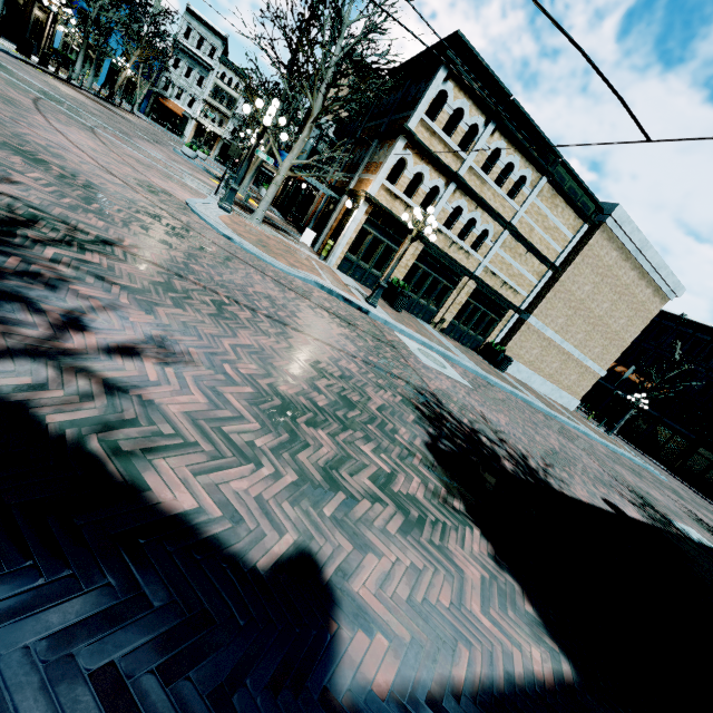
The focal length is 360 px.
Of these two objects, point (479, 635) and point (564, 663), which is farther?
point (564, 663)

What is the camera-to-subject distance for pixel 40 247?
11.2 feet

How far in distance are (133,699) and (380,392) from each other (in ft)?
14.3

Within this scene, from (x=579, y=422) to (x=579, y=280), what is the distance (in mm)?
8170

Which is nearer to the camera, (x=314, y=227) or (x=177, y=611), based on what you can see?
(x=177, y=611)

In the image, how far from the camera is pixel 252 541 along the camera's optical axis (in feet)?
6.47

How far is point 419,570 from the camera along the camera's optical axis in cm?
253

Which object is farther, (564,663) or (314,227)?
(314,227)

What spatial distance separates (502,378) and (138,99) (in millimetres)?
55898

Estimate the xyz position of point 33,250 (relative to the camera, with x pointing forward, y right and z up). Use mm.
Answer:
(3305, -2990, 986)

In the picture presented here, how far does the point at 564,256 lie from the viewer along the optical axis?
19.2 m

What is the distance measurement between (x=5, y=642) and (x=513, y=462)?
252 inches

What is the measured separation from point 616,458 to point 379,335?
14.5 metres

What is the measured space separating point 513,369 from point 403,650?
2244cm

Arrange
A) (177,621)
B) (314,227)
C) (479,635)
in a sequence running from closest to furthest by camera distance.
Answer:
(177,621) < (479,635) < (314,227)

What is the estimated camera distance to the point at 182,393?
272 centimetres

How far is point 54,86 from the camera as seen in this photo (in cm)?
1620

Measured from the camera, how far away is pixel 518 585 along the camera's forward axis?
306 centimetres

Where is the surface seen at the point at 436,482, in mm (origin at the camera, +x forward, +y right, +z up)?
(3844, 859, -1363)

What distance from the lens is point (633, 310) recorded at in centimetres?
2302

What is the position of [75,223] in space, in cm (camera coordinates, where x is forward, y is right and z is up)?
(438, -346, 164)

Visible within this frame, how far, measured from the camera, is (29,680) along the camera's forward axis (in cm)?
111

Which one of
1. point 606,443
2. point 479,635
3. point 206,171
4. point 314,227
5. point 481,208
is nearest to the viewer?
point 479,635
